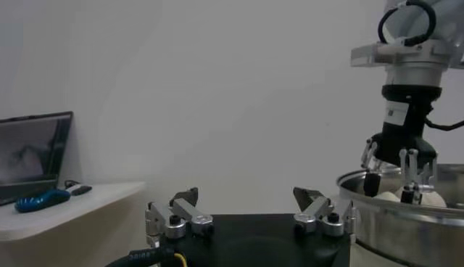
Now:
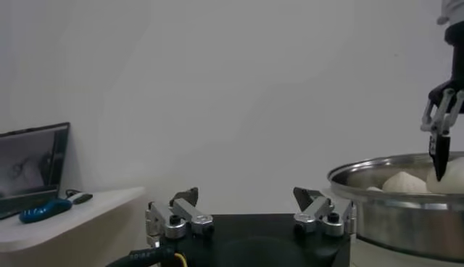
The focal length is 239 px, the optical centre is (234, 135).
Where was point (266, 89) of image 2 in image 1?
[274, 89]
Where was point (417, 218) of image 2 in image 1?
[435, 233]
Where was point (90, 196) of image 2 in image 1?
[90, 188]
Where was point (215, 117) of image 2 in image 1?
[221, 115]
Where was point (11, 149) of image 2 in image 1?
[11, 135]
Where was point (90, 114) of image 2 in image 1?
[93, 104]
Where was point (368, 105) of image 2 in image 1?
[379, 111]
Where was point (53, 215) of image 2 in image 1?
[50, 205]
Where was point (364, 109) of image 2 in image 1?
[374, 115]
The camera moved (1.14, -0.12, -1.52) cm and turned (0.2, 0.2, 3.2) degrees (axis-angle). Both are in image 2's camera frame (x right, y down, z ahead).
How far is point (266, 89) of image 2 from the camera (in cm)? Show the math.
Same point in image 1: (274, 89)
Lens distortion: small
Without the rotation = (274, 89) rotated by (-0.2, -0.2, -3.2) degrees = (271, 88)
Shift in x = 271 - 266 = 5 px, too small to triangulate
Depth by eye ≈ 67.5 cm
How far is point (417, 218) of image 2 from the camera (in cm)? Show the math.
Same point in image 1: (435, 233)
Lens distortion: small
Without the rotation = (435, 233) rotated by (-0.2, -0.2, -3.2) degrees = (439, 222)
Shift in x = 439 - 417 = 22 px
Pixels from centre = 439 - 234 = 205 px
Depth = (focal length × move right - pixels from centre × move ahead) / shift = (239 × 1.14 - 205 × (-1.52)) / 22 = (272.46 - (-311.6)) / 22 = 584.06 / 22 = 26.5 cm
